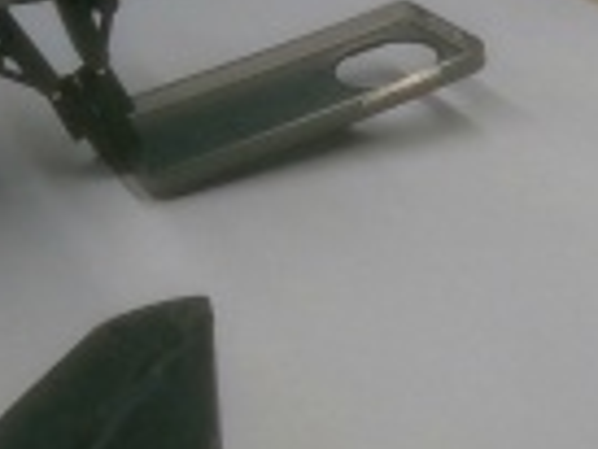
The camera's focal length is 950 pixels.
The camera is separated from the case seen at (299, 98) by 44.3 centimeters.
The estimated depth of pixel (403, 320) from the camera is 32.3 centimeters.
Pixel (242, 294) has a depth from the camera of 34.0 centimeters.
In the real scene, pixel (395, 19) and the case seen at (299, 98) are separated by 6.3 centimeters, point to point.
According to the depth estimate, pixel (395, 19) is 46.0 centimeters from the camera.
